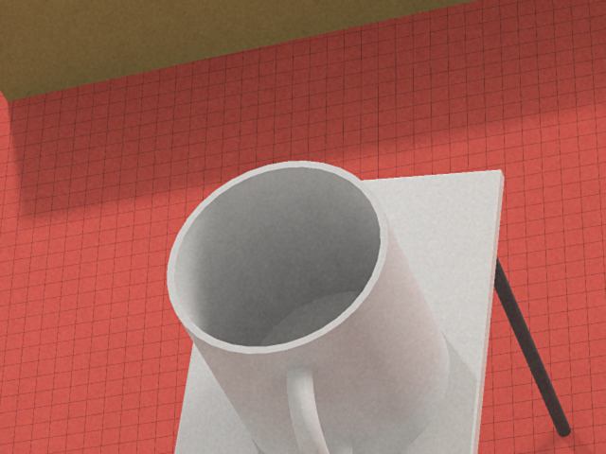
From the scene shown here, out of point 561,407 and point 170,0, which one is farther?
point 170,0

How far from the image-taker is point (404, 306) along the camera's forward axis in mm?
1050

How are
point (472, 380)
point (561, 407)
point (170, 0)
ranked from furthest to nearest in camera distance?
point (170, 0), point (561, 407), point (472, 380)

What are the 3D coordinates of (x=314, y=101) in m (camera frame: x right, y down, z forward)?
(0.006, -0.067, 1.459)

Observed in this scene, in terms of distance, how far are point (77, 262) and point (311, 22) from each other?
0.603ft

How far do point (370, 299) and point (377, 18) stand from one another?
47.5 cm

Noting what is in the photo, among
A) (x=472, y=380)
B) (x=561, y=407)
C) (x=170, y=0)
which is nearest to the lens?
(x=472, y=380)

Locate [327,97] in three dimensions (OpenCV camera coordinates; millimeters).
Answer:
(13, -69, 1458)

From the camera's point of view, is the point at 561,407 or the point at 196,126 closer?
the point at 561,407

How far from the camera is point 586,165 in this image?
4.531 feet

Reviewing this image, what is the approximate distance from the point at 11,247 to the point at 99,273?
59 millimetres

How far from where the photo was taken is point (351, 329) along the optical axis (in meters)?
1.023

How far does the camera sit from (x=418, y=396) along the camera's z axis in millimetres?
1078

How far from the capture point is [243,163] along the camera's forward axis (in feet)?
4.755

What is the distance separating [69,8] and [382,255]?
1.575ft

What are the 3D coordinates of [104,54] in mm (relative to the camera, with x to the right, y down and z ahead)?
(-109, -95, 1495)

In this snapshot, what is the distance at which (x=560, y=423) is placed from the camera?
50.52 inches

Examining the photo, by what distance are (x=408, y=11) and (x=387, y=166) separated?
10.2 centimetres

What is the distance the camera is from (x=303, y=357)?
1.023 metres

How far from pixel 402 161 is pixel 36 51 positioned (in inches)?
8.70

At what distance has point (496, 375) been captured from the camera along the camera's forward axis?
132.4cm

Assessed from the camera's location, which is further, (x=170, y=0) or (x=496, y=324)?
(x=170, y=0)

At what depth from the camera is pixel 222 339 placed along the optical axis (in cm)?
110.1
